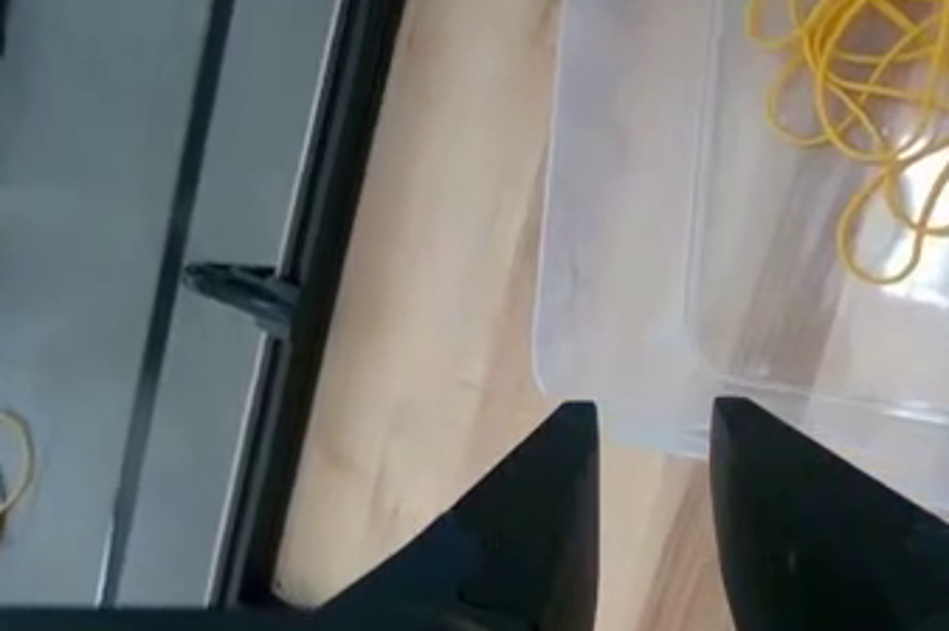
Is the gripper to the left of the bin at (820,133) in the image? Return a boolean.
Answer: True
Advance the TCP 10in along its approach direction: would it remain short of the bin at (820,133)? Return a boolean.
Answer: False
